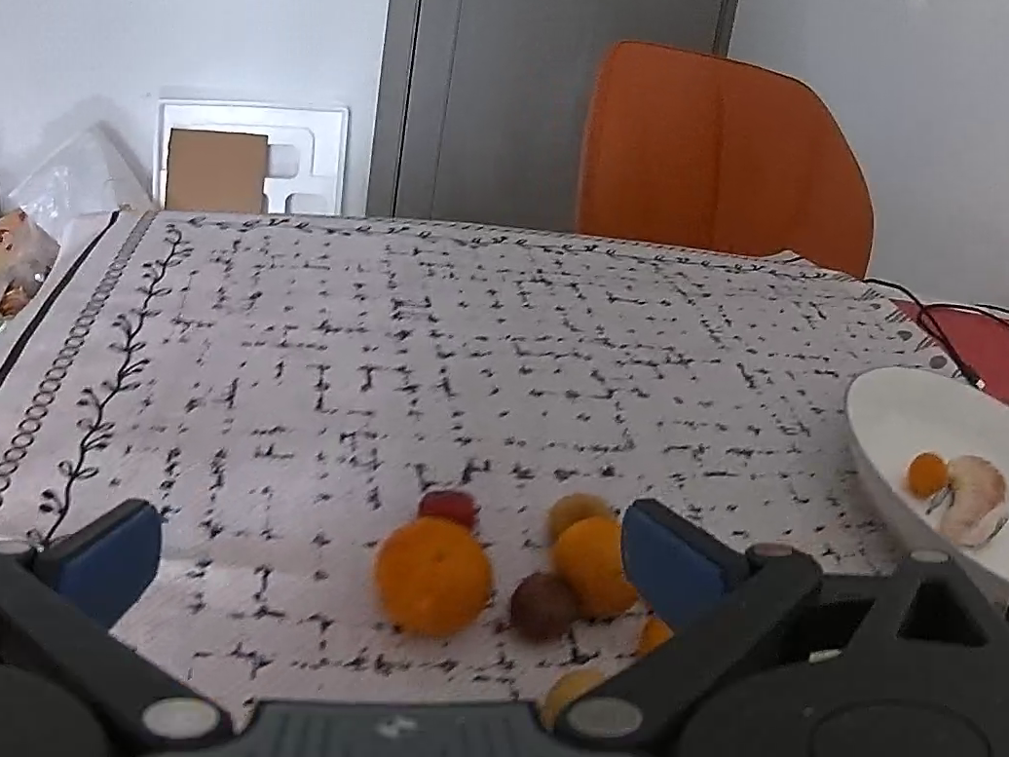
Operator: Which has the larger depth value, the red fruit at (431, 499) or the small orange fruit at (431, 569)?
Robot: the red fruit
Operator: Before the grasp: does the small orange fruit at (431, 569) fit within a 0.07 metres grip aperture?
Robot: yes
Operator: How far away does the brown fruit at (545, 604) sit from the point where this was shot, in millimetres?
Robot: 243 millimetres
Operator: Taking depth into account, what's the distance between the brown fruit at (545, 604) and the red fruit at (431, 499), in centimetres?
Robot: 6.6 centimetres
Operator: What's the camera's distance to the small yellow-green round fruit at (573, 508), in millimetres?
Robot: 288 millimetres
